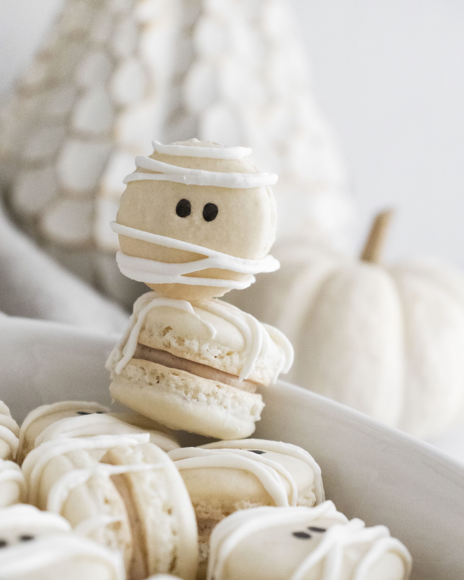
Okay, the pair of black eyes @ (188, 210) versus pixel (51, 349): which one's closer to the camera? pair of black eyes @ (188, 210)
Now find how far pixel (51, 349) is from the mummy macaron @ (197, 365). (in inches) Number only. 2.4
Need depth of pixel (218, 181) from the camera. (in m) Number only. 0.220
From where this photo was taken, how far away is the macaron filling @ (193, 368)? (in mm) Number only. 231
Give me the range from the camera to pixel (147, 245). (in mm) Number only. 226
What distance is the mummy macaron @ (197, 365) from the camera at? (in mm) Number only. 231
